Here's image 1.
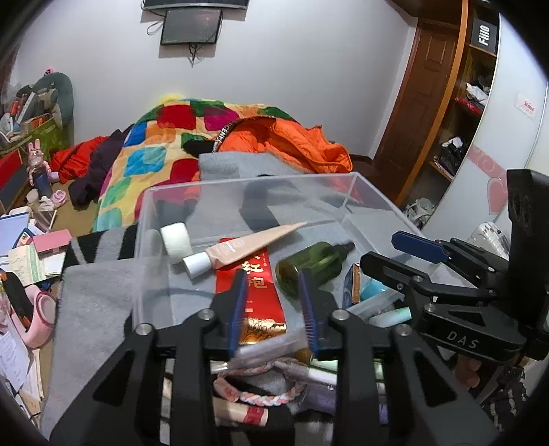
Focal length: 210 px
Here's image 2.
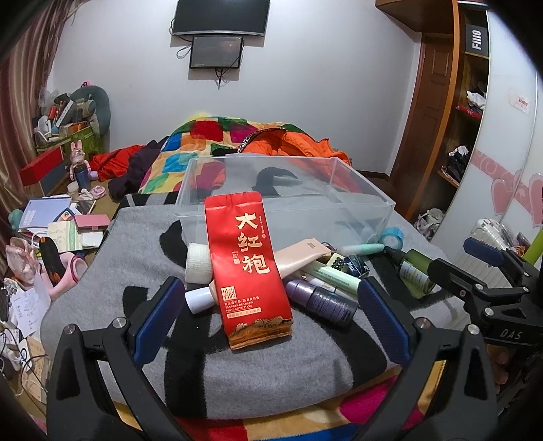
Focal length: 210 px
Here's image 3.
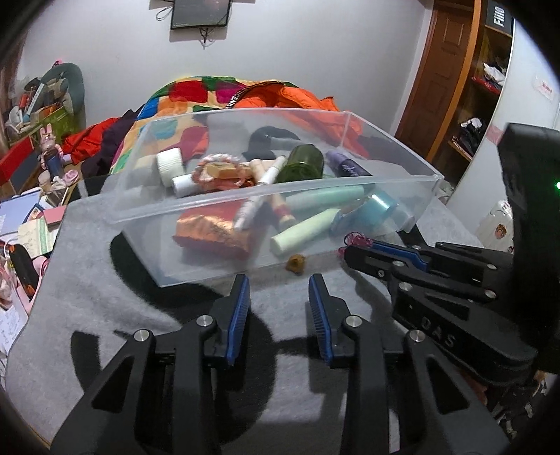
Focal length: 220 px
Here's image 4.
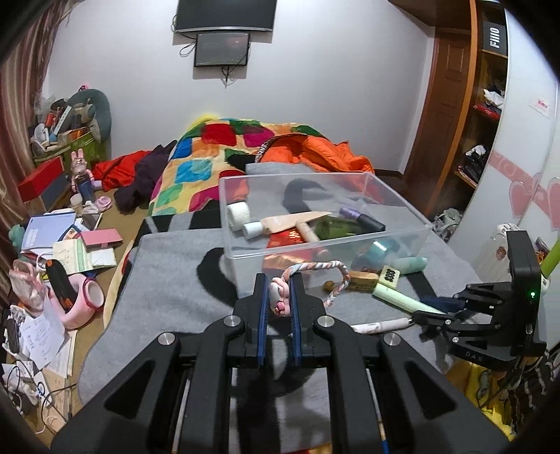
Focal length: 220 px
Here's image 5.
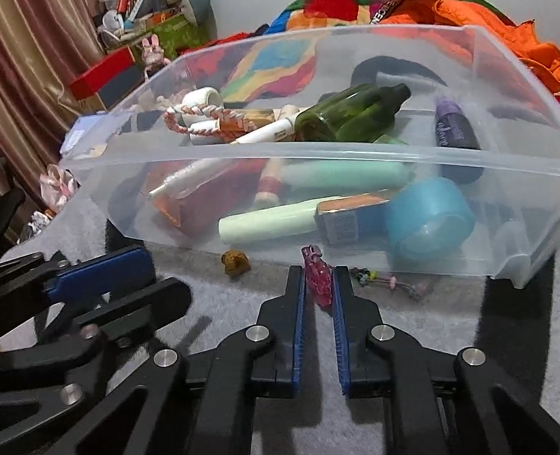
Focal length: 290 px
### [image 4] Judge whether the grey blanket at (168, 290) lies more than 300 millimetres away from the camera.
No

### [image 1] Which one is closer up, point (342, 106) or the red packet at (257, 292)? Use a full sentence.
Looking at point (342, 106) and the red packet at (257, 292), the camera sits closer to the red packet at (257, 292).

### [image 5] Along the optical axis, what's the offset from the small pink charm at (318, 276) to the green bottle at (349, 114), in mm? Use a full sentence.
Relative to the camera, the green bottle at (349, 114) is deeper than the small pink charm at (318, 276) by 33 millimetres.

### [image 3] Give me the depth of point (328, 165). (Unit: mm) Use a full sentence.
The distance from the camera to point (328, 165) comes out to 277 millimetres.

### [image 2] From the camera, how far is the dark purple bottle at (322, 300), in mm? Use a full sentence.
Measured from the camera, the dark purple bottle at (322, 300) is 172 millimetres away.

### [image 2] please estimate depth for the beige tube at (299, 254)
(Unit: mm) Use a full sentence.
From the lens, the beige tube at (299, 254) is about 199 millimetres away.

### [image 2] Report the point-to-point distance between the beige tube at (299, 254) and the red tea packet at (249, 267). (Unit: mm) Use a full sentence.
distance from the beige tube at (299, 254) to the red tea packet at (249, 267) is roughly 54 millimetres

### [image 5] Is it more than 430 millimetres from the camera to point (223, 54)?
No

